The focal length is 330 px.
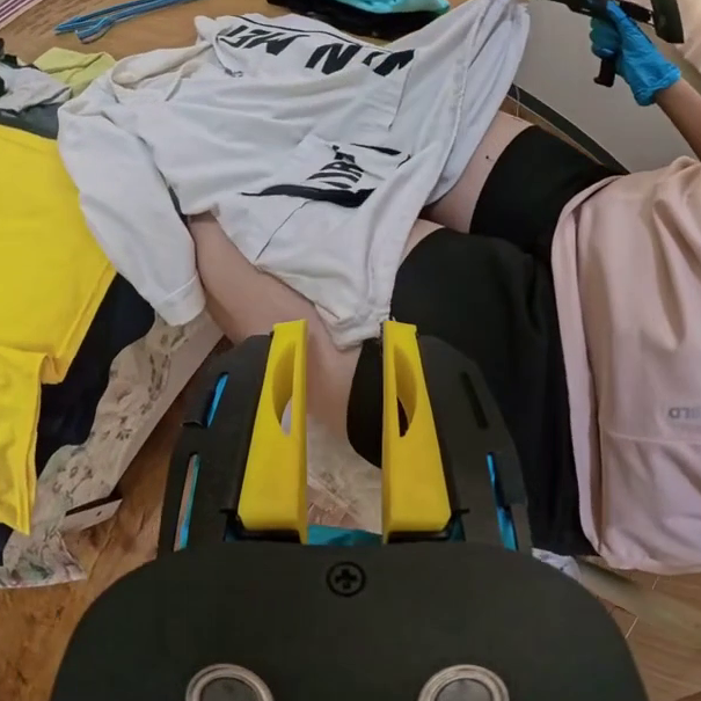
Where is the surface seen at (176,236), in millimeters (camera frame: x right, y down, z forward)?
(-163, -104, 270)

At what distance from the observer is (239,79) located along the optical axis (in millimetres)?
320

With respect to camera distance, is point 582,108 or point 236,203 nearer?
point 236,203

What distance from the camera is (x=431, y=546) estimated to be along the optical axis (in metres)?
0.053

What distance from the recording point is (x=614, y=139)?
1136 mm

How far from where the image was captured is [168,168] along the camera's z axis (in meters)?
0.254

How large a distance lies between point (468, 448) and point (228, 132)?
36.7 cm

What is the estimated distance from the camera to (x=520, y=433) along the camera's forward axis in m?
0.185

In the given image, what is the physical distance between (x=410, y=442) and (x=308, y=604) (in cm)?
4.5

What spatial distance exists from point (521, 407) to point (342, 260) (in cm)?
15.2

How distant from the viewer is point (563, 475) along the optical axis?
177 millimetres

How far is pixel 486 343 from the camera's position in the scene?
0.194 meters

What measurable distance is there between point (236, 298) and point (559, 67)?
6.098 feet

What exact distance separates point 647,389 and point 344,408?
18.7cm

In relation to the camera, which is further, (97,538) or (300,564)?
(97,538)

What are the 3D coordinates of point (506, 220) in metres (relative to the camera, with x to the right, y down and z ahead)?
(0.147, -0.121, 0.271)

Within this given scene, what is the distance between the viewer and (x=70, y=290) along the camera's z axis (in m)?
0.236

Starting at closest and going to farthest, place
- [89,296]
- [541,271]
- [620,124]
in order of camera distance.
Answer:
[541,271] → [89,296] → [620,124]

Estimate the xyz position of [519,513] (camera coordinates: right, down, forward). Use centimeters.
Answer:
(3.8, 3.7, 6.3)

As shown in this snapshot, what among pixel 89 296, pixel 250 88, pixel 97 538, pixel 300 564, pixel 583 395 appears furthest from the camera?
pixel 97 538

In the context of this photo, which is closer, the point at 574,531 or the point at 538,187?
the point at 574,531

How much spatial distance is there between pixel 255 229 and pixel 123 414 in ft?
1.172

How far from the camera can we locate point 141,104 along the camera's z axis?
28.1 centimetres
